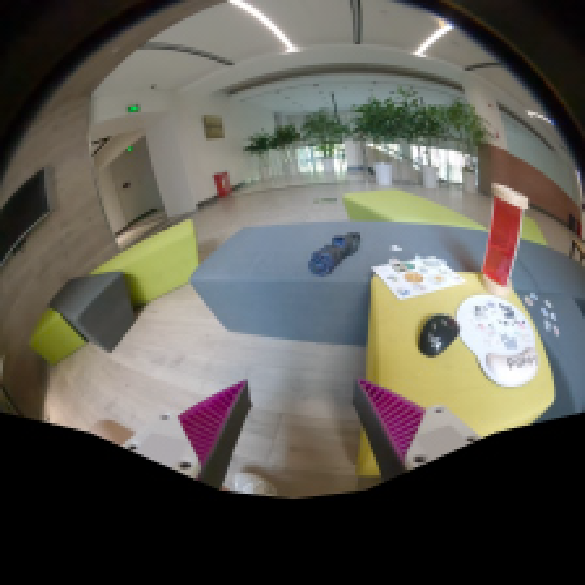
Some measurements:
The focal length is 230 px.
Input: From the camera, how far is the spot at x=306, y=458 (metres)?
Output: 0.555 meters
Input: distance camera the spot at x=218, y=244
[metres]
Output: 2.224 meters
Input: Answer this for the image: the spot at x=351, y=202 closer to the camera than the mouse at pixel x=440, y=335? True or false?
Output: false
